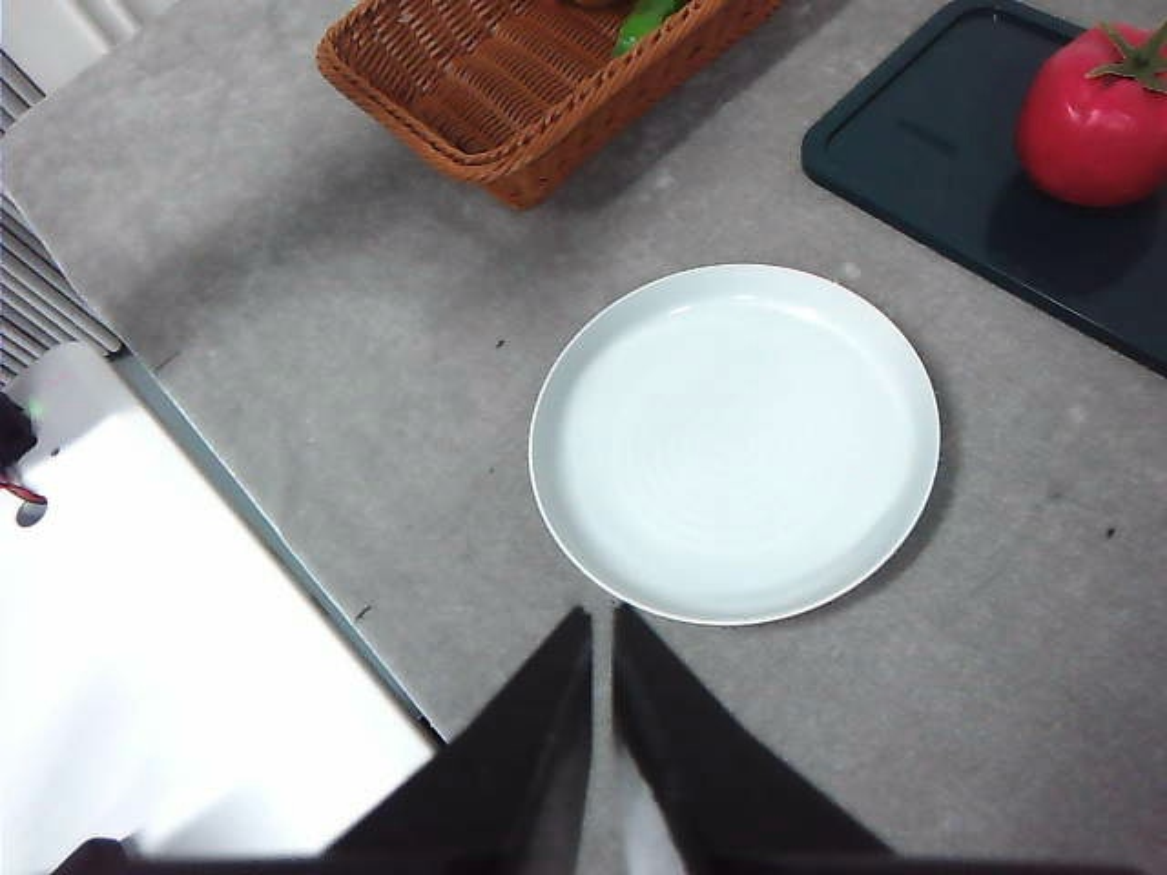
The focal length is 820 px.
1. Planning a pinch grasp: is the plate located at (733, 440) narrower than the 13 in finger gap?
Yep
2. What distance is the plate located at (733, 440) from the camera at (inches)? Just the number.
15
